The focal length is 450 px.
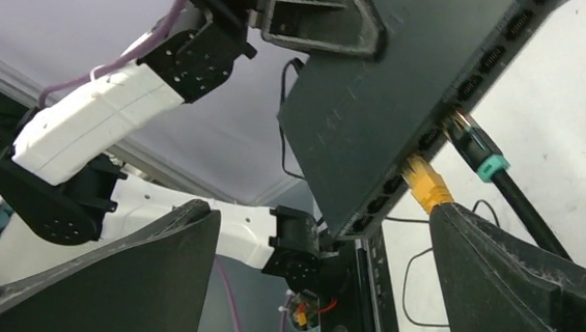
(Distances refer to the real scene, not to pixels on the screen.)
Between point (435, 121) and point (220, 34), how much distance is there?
0.217 m

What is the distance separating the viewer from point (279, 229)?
1.900 ft

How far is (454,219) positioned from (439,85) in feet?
0.243

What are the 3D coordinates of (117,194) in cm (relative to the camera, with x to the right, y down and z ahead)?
(-19.1, 3.1, 51.4)

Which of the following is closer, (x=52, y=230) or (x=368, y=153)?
(x=368, y=153)

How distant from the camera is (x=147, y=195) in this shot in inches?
20.92

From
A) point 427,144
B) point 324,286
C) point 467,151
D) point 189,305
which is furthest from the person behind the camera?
point 324,286

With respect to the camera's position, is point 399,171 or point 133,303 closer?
point 133,303

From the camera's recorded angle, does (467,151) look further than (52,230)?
No

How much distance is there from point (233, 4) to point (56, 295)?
309 mm

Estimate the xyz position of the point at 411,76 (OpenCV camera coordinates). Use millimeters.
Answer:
(52, -39, 192)

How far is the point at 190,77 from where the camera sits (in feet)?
1.251

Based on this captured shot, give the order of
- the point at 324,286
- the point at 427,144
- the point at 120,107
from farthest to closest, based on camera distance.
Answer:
the point at 324,286 > the point at 120,107 > the point at 427,144

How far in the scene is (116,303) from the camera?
0.273 feet

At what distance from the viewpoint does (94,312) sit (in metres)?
0.076

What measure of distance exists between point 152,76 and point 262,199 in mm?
594

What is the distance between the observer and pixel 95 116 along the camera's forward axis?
41.9cm

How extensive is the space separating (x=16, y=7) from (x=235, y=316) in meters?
0.583

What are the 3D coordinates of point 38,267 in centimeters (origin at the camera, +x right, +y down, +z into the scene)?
(-126.0, 50.3, 236.0)

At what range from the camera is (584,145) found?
1.587ft

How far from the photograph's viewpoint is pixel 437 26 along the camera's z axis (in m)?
0.181

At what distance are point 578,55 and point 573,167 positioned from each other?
0.557 ft

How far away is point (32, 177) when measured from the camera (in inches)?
17.97
